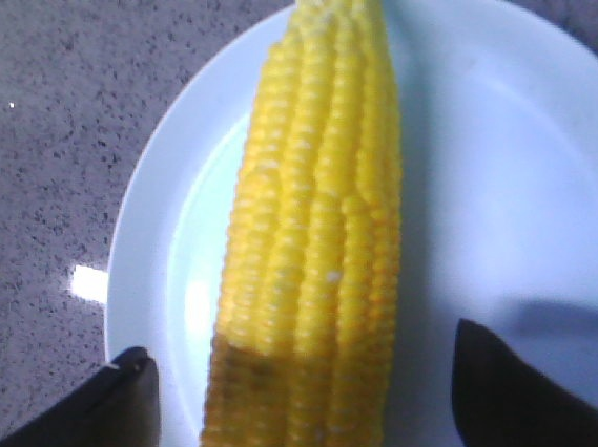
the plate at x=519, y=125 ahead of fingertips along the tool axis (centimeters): 4
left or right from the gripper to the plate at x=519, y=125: right
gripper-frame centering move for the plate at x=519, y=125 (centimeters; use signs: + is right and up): [5, 5]
